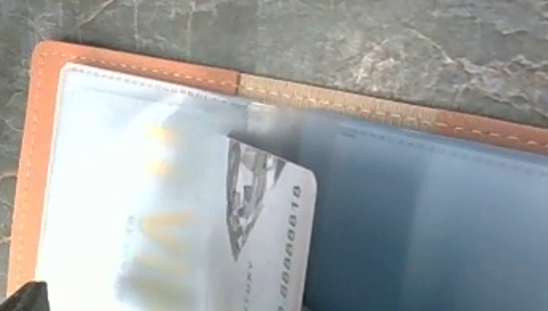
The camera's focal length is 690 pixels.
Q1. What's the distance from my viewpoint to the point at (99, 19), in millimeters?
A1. 171

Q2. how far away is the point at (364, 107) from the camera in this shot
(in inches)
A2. 5.6

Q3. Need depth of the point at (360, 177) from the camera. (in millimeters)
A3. 139

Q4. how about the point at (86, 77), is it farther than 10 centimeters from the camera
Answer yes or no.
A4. yes

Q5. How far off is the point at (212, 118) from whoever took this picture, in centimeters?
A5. 15.5

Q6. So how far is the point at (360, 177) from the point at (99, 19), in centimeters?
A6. 7.8

